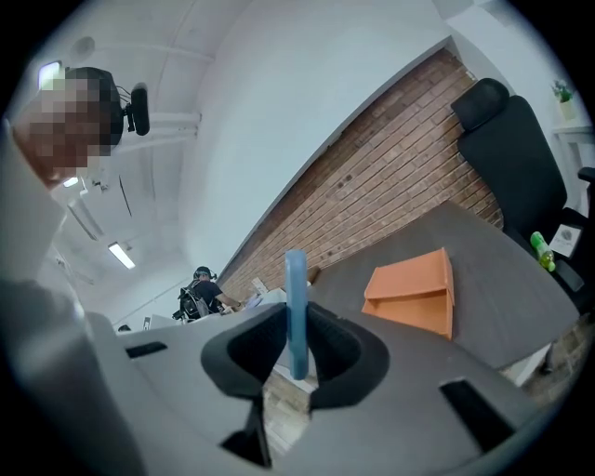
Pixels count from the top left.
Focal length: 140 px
> How far is the point at [339, 172] to the brick wall at pixel [391, 185]? Round it.
around 0.32 m
> Which is at a greater distance from the camera, the point at [297, 198] or the brick wall at pixel [391, 185]?
the point at [297, 198]
> Tell me how far into the scene the point at [366, 253] sits, measured from the camera. Round it.
around 0.81 m
> Tell me the distance from the viewpoint to the point at [266, 261]. Round it.
around 1.56 m
> From where this photo was taken, how far away is the point at [186, 188]? Round it.
around 1.76 m
> From where this photo was taken, how far away is the point at [288, 321]? Round it.
around 0.10 m
